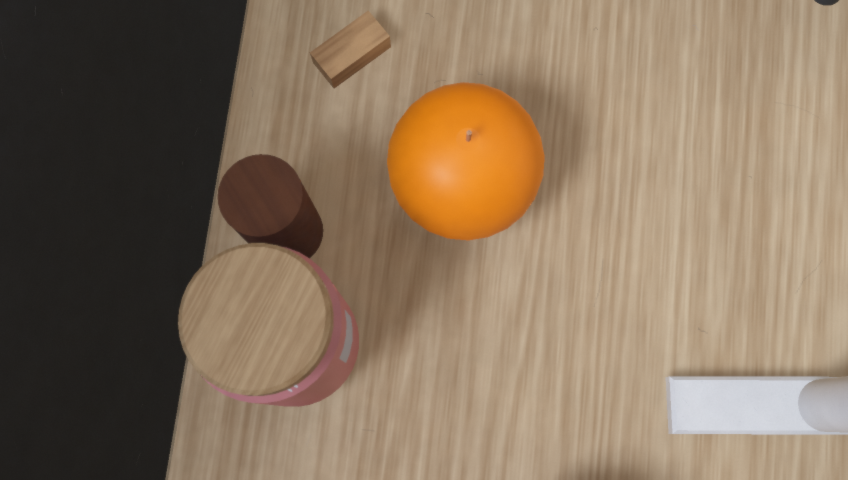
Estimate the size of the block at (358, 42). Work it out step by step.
Physical size ≈ 4.3 cm
Edges: (320, 71), (381, 27)
Apparent size = sqrt((381 - 320)^2 + (71 - 27)^2) = 75 px
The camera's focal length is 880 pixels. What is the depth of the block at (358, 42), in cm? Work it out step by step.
Depth = focal length * physical size / apparent size = 880 * 4.3 / 75 = 50.5 cm
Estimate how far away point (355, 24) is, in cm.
50.5
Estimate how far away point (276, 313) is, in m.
0.366
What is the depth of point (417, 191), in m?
0.436
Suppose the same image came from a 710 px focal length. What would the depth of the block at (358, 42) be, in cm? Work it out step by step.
Depth = focal length * physical size / apparent size = 710 * 4.3 / 75 = 40.7 cm
